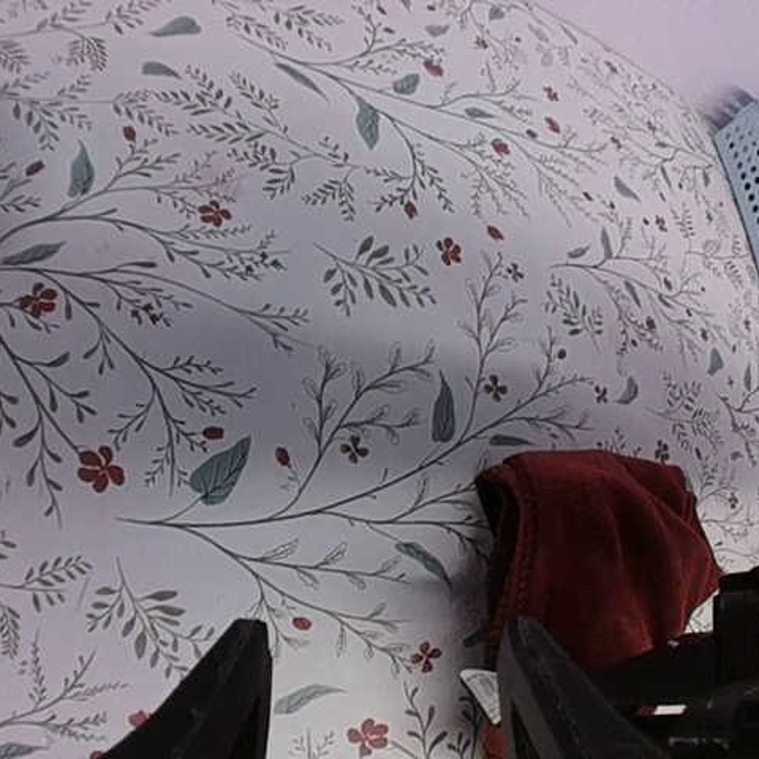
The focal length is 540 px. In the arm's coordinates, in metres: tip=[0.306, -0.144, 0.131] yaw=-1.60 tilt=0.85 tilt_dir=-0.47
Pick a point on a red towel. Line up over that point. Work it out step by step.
Red towel: pixel (601, 557)
Spot straight below the gripper: (250, 584)
Gap right in the picture ≈ 0.130 m
Gap up in the picture ≈ 0.008 m
Picture right, in the arm's axes = (cos(yaw), sin(yaw)) = (cos(-1.60), sin(-1.60)) = (-0.029, -1.000)
Picture up, in the arm's axes = (-sin(yaw), cos(yaw)) = (1.000, -0.029)
Move = gap right · picture right + gap up · picture up = 0.130 · (-0.029, -1.000) + 0.008 · (1.000, -0.029) = (0.004, -0.130) m
Goal = tip + move = (0.306, -0.144) + (0.004, -0.130) = (0.310, -0.274) m
Length of the move = √(0.004² + (-0.130)²) = 0.130 m
Lined up already (within 0.02 m)? 0.130 ≥ 0.02, so no
